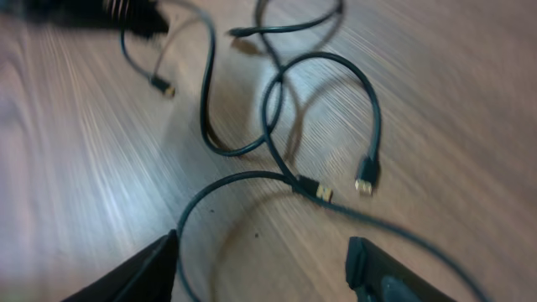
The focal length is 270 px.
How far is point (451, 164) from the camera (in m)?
0.21
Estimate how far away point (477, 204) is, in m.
0.19
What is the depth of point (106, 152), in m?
0.32
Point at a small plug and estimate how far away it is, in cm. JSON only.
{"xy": [367, 173], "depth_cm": 21.8}
